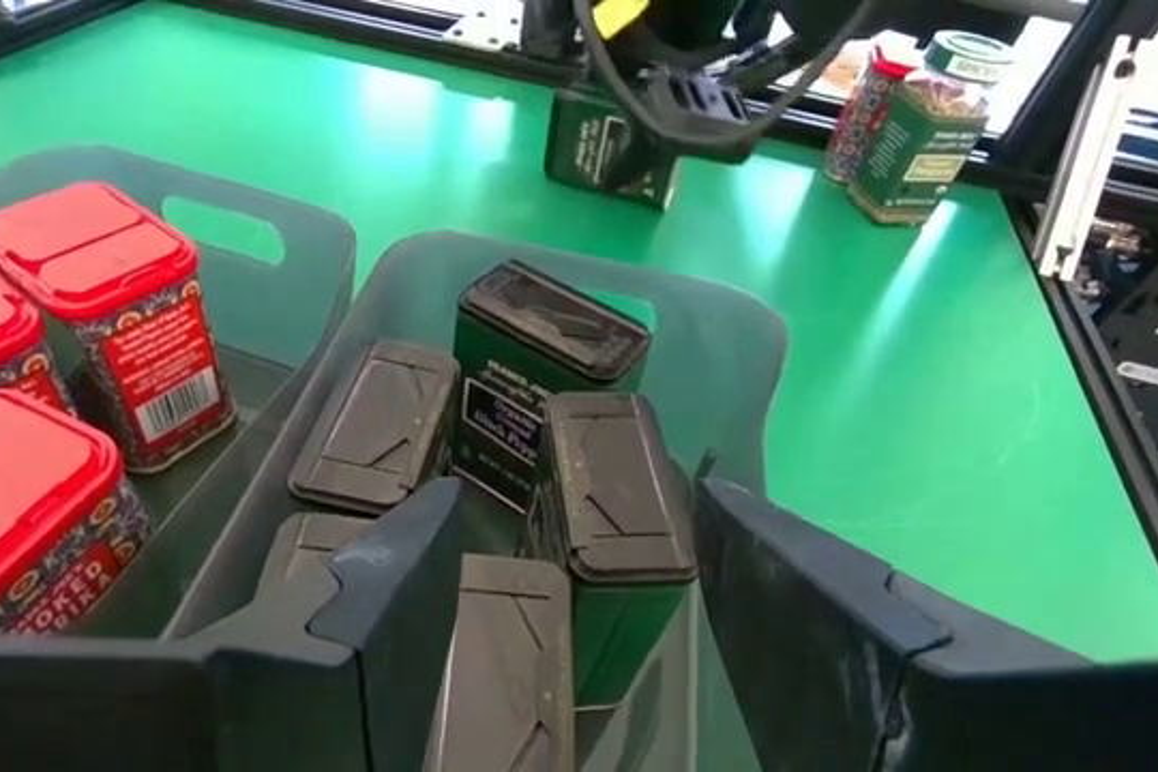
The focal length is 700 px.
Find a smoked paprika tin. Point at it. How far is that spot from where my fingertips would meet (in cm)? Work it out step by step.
Where the fingertips would meet: pixel (563, 516), depth: about 11.0 cm
Smoked paprika tin: pixel (76, 243), depth: about 21.8 cm
Forward = object depth - fingertip depth = 21.8 - 11.0 = 10.8 cm
Right of the fingertips: about -14.4 cm
Down from the fingertips: about -6.7 cm
Distance = sqrt(forward^2 + right^2 + down^2) = sqrt(10.8^2 + (-14.4)^2 + (-6.7)^2) = 19.2 cm
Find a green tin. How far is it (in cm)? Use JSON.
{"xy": [610, 528], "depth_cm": 15.8}
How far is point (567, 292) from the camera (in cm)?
21.9
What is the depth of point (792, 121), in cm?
51.3
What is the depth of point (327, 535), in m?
0.15
